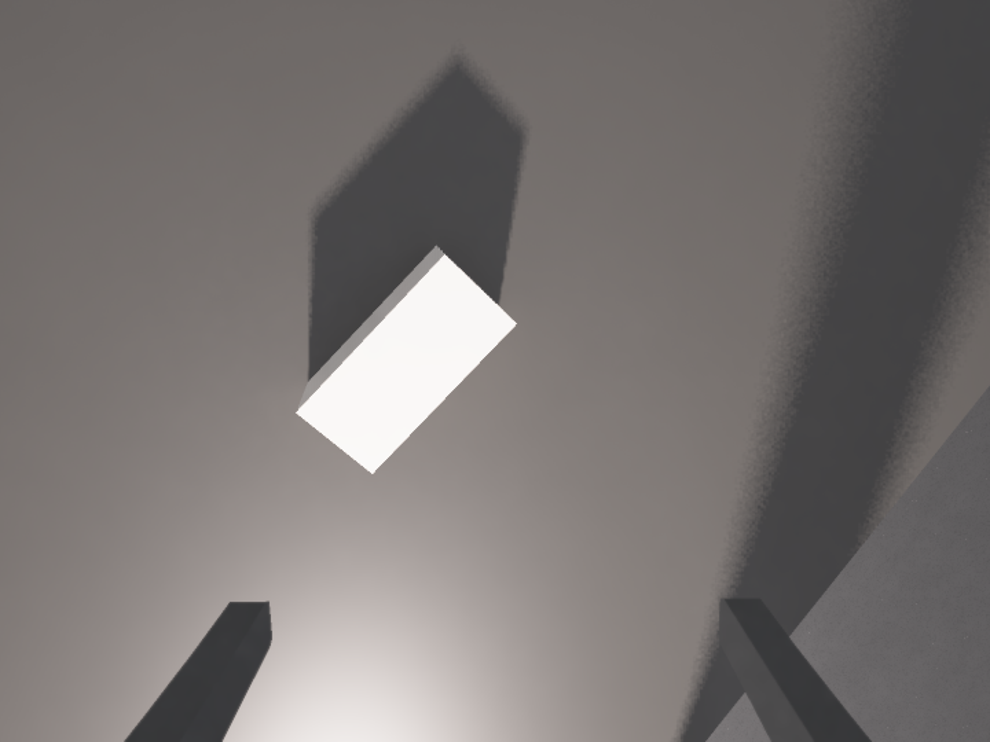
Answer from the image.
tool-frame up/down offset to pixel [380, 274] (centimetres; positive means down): -4.1
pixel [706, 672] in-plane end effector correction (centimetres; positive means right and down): (14.0, 22.3)
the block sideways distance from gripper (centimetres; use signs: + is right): -4.1
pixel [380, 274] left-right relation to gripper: left
